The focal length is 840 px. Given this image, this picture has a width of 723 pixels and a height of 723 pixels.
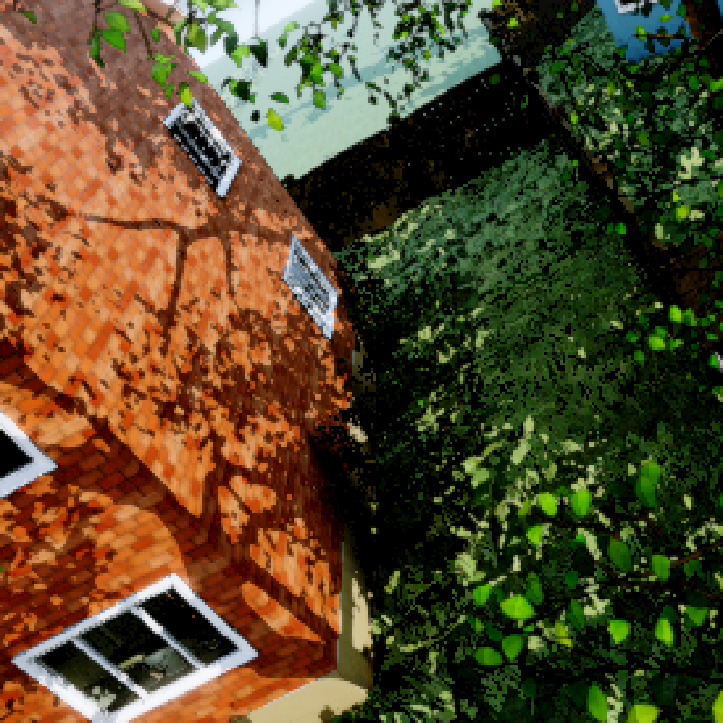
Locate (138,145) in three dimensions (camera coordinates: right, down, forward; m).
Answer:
(-2.87, -2.92, 11.99)

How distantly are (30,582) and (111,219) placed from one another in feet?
13.2

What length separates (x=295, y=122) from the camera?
4309 cm

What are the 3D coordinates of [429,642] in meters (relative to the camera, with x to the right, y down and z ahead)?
(0.88, 3.29, 9.97)

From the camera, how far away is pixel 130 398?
8.80 m

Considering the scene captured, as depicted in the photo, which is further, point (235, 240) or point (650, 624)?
point (235, 240)

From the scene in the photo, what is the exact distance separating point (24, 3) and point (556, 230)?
984 cm

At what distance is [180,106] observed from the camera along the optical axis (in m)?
14.1

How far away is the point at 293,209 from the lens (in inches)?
670

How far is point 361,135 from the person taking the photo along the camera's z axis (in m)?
33.1

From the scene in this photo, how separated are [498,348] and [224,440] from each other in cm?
583

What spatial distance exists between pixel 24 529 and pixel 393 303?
951 centimetres

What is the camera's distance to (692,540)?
28.5 ft

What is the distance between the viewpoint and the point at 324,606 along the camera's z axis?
10.1 meters

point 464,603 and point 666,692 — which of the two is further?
point 464,603

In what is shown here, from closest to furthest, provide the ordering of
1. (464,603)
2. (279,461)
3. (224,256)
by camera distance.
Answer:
(464,603) → (279,461) → (224,256)

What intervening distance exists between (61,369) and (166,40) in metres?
9.13

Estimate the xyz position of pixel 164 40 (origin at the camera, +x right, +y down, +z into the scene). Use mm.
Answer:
(-3217, -5523, 15147)

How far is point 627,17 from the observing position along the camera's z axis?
2115cm

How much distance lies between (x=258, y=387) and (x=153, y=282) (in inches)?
78.2

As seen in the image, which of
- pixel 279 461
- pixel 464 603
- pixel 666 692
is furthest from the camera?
pixel 279 461

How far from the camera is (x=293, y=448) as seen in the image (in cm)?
1150

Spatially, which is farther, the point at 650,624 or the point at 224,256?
the point at 224,256
